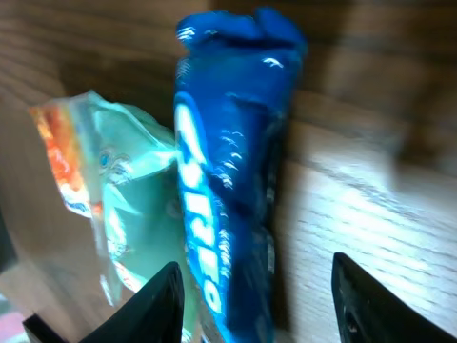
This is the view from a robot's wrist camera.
[request] What would it take, sideways and vertically, for the arm to point at the snack bag at pixel x=239, y=67 in centimeters?
[reply] 0 cm to the left / 6 cm up
[request] What's the forward offset of the snack bag at pixel x=239, y=67 from the fingertips along the tool axis in centimeters?
[reply] 3 cm
